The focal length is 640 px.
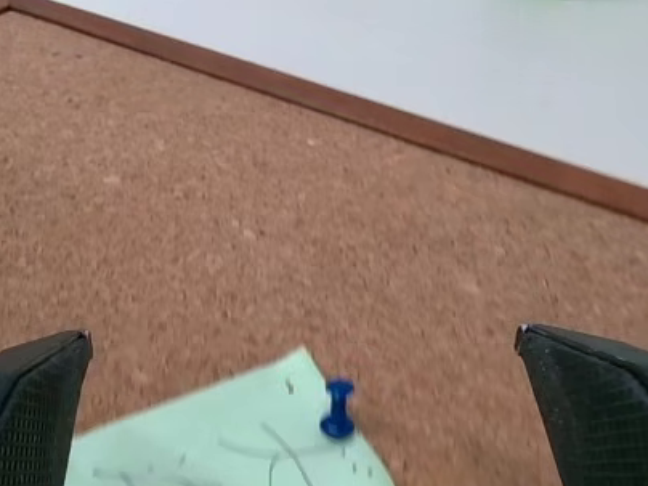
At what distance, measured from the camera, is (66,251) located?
17.7cm

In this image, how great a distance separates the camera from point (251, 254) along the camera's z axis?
0.604 feet

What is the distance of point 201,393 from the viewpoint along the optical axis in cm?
14.4

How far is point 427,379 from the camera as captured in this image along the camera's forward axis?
0.156 m

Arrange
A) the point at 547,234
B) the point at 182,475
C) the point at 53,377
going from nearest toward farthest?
the point at 53,377 → the point at 182,475 → the point at 547,234

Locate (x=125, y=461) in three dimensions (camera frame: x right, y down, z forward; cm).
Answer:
(-4.2, 4.7, 12.9)

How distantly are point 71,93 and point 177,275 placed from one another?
0.117 metres

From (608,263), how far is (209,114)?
0.480 ft

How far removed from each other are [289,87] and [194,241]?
100mm

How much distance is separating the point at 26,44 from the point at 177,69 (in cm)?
7.4

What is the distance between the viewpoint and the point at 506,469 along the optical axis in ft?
0.459

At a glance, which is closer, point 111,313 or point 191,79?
point 111,313

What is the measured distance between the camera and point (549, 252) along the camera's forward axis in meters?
0.199

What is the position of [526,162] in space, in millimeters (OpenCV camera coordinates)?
(70, -27, 232)

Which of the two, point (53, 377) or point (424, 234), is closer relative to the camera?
point (53, 377)

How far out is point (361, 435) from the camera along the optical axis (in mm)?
140

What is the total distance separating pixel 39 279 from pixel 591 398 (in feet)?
0.459

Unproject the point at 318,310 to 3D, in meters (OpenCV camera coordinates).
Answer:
(-0.002, 0.018, 0.170)

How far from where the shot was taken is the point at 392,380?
15.5cm

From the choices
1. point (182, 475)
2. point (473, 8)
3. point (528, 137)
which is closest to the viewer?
point (182, 475)

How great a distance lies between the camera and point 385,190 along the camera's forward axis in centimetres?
21.5

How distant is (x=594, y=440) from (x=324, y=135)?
6.76 inches

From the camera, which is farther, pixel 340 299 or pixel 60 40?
pixel 60 40
